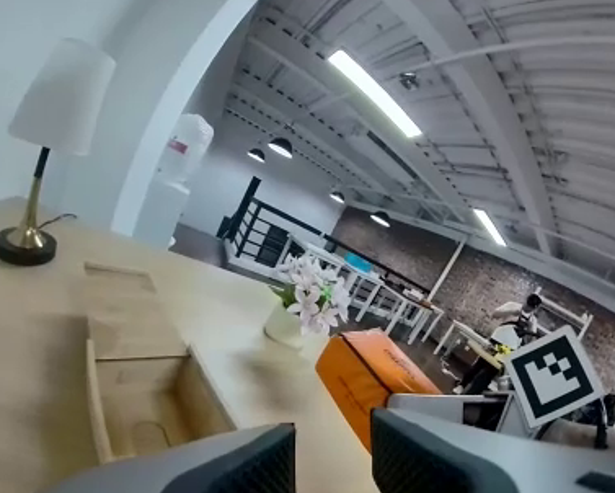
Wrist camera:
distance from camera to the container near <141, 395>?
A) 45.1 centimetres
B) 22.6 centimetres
B
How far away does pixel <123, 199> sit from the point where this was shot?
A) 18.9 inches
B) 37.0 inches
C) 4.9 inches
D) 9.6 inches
B
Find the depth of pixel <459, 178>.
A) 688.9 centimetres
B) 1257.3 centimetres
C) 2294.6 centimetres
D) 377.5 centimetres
D
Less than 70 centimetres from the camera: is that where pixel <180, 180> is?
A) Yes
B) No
B
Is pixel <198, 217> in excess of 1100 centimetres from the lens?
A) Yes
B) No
B
